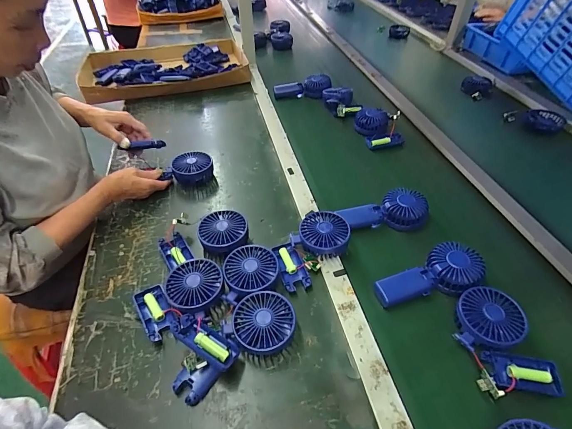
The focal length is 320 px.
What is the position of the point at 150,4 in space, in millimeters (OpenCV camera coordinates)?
(-597, -921, 1406)

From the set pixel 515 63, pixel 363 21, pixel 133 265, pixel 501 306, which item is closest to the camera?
pixel 501 306

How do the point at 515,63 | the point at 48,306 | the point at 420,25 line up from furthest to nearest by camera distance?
the point at 420,25, the point at 515,63, the point at 48,306

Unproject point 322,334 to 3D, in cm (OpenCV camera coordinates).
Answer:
(5.3, 17.7, 47.1)

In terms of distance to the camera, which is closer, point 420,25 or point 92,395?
point 92,395

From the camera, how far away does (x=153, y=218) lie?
0.638 metres

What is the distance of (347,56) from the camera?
3.773ft

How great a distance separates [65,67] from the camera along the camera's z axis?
2288 millimetres

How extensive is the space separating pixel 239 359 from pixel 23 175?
45.0 cm

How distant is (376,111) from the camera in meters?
0.818

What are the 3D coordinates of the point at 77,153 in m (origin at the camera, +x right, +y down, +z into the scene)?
(-0.423, -0.124, 0.650)

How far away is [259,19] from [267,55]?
0.517 metres

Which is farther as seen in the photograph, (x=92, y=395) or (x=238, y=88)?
(x=238, y=88)

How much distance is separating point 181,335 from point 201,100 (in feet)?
2.467

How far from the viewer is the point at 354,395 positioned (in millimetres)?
416

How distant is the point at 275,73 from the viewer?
4.264ft

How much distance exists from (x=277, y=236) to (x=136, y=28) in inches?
67.83

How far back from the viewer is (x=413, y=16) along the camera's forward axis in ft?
4.720

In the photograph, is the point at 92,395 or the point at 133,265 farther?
the point at 133,265

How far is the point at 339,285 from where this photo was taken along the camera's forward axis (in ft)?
1.734

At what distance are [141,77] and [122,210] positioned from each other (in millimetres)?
501

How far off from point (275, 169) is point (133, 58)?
0.754m

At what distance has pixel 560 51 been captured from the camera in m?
0.837
